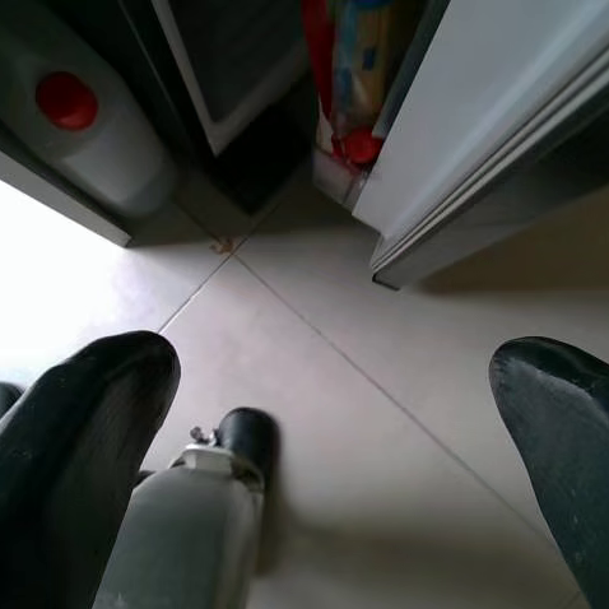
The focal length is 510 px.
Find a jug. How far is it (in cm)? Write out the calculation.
Position in the image: (50, 107)
Edges: (14, 134), (96, 52)
Size in pixels = sqrt((96 - 14)^2 + (134 - 52)^2) = 116 px
Real size: about 9.7 cm
Distance = focal length * real size / size in pixels = 510 * 9.7 / 116 = 42.6 cm
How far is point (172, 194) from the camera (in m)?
0.648
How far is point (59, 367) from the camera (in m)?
0.075
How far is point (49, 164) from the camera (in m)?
0.449
